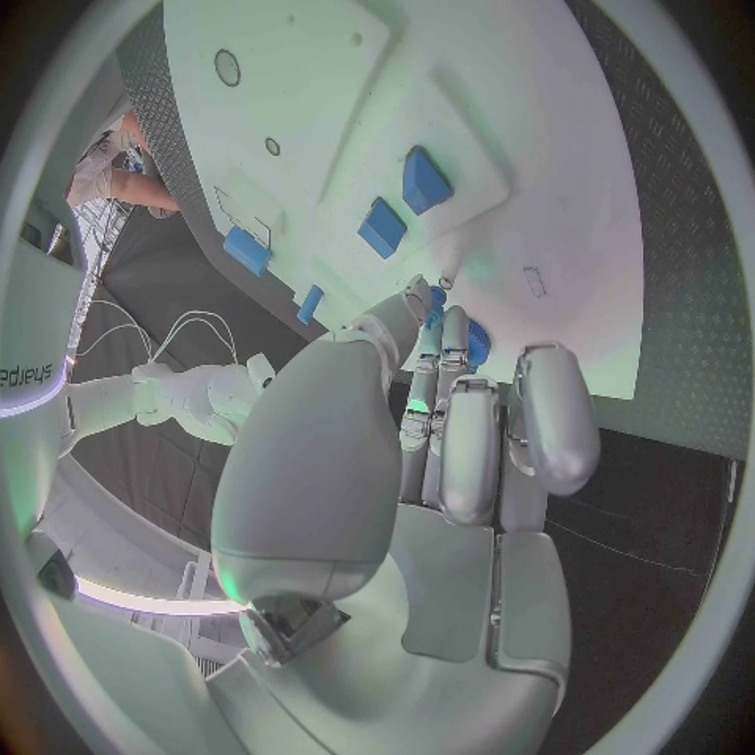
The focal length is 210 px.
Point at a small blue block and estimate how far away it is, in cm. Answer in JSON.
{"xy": [381, 228], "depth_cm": 10.3}
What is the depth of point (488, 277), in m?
0.12
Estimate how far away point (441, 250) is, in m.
0.12
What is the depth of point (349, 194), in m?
0.11
